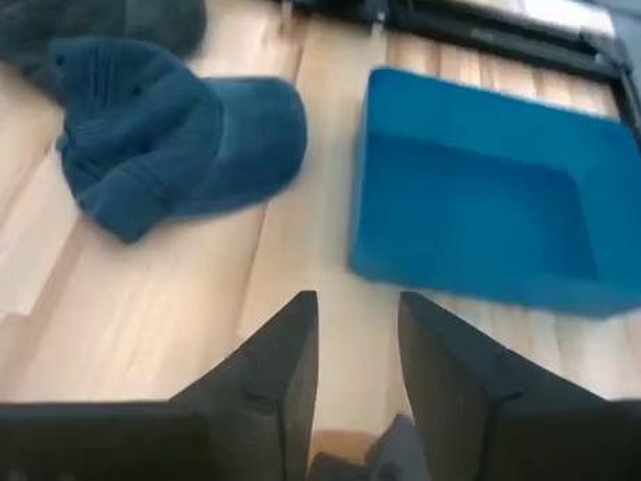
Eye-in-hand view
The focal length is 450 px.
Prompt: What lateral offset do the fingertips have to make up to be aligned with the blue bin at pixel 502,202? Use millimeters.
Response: right by 165 mm

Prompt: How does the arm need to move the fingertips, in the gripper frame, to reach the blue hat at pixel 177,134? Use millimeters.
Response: left by 119 mm, up by 7 mm, forward by 250 mm

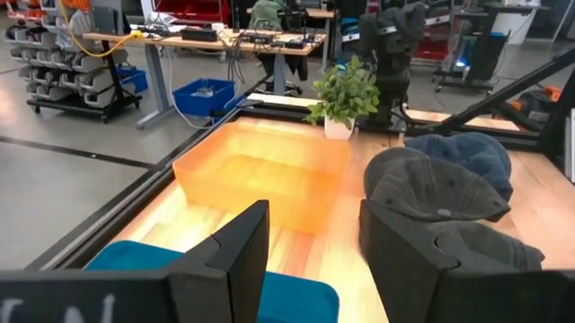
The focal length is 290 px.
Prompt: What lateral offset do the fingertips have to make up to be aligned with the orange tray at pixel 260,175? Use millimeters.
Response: left by 67 mm

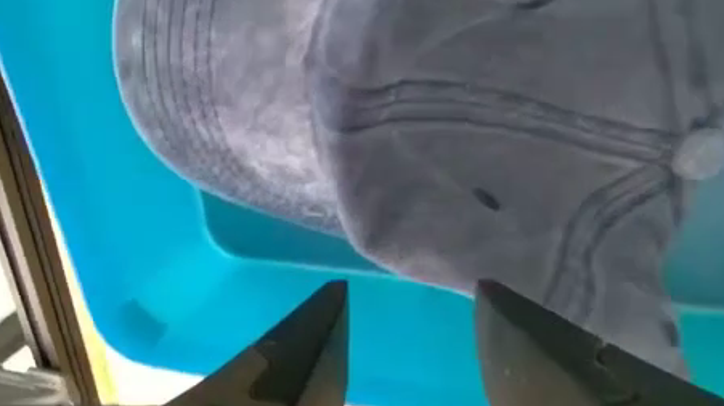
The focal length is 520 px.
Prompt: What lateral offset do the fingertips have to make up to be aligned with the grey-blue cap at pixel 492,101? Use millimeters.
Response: right by 27 mm

